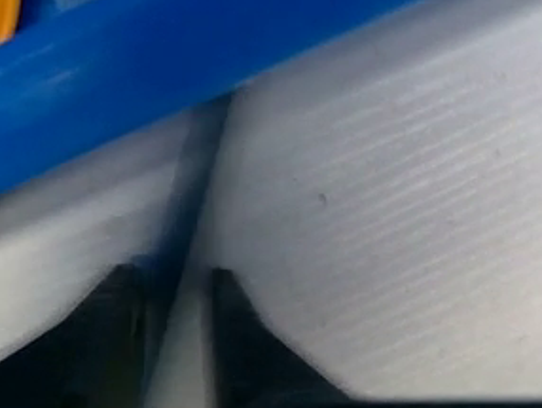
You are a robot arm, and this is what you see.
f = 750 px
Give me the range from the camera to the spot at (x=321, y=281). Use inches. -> 6.0
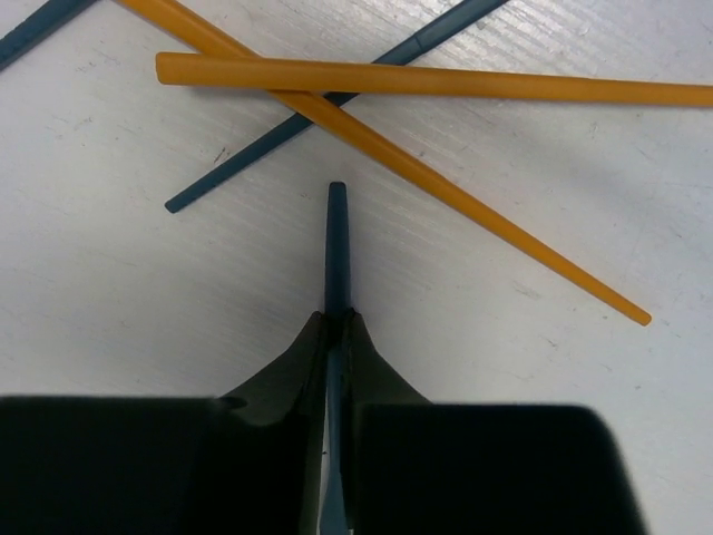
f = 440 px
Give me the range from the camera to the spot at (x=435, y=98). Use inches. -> 4.6
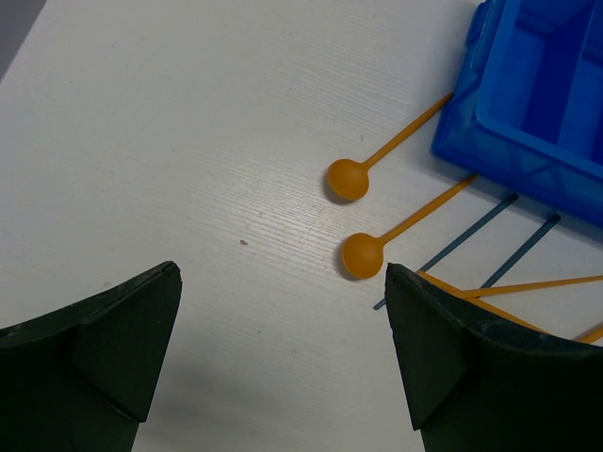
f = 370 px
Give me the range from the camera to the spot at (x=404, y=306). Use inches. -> 4.8
